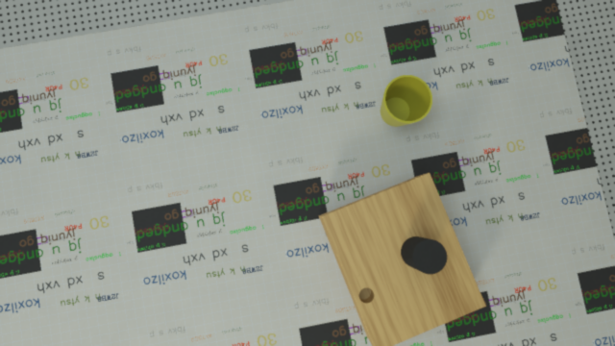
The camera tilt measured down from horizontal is 85°.
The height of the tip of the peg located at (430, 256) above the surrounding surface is 6.3 cm.
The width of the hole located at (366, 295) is 2.1 cm.
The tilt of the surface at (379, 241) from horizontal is 0°.
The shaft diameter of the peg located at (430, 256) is 4.3 cm.
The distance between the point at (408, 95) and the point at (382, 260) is 25.8 cm.
